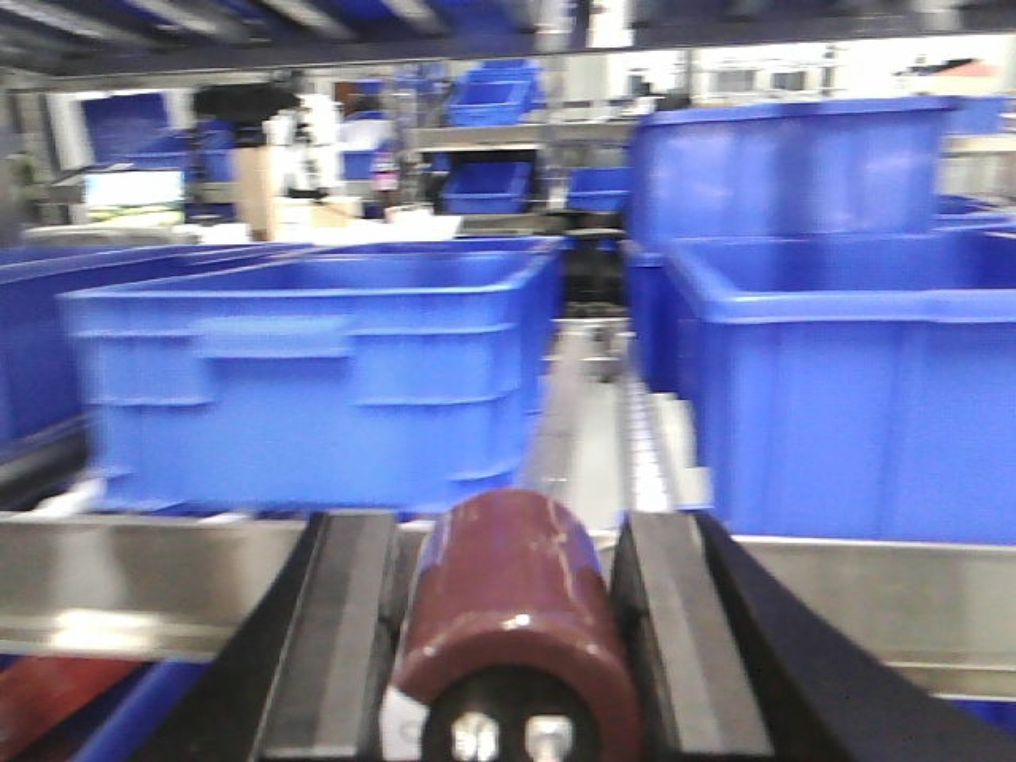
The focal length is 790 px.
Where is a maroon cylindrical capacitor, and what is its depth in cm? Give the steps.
Position in the image: (510, 629)
Edges: (407, 622), (613, 626)
Span in the image = sqrt((613 - 407)^2 + (626 - 622)^2) = 206 px
Physical span ≈ 2.5 cm
Depth = focal length * physical span / span in the image = 790 * 2.5 / 206 = 9.6 cm
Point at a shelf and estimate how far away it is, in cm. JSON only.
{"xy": [143, 581], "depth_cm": 53.7}
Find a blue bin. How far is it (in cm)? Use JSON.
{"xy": [318, 381], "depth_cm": 53.1}
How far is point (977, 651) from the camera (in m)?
0.47
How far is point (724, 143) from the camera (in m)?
0.87
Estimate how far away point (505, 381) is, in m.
0.56
